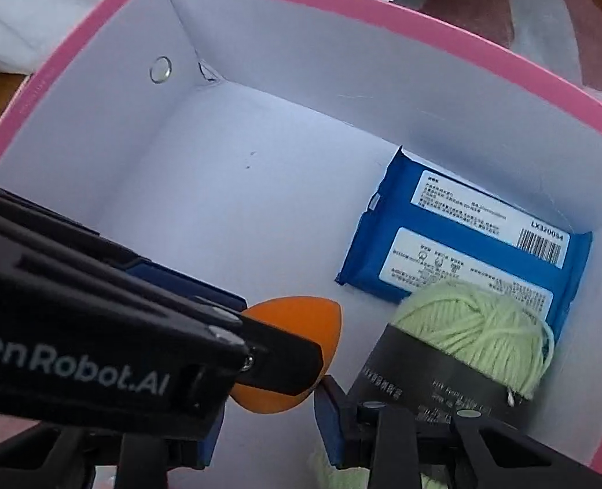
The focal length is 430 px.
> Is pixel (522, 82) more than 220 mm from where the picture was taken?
No.
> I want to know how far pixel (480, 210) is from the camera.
About 222 mm.
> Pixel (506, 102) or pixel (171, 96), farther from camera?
Pixel (171, 96).
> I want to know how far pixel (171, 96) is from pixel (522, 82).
About 212 mm.
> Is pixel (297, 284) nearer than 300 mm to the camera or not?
Yes.
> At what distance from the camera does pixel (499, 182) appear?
About 219 mm.
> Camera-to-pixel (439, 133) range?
About 222 mm.
